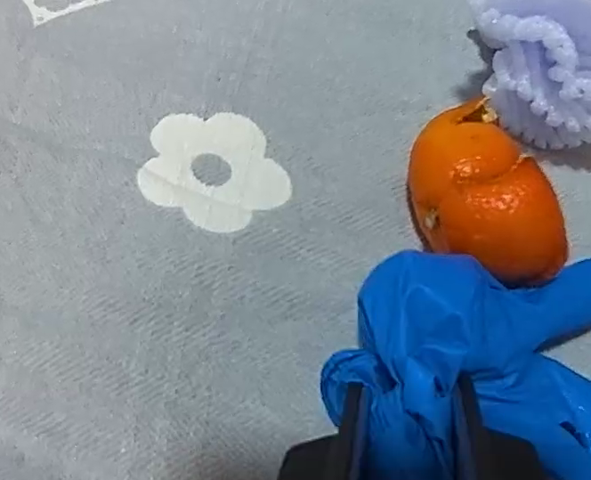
farther object (the point at (82, 329) | the point at (103, 5))	point at (103, 5)
the point at (33, 358) observed depth (cm)	13.3
depth of the point at (417, 451) (cm)	10.4
the point at (82, 329) → the point at (103, 5) length (cm)	14.0
the point at (513, 18) depth from viewpoint (cm)	16.2
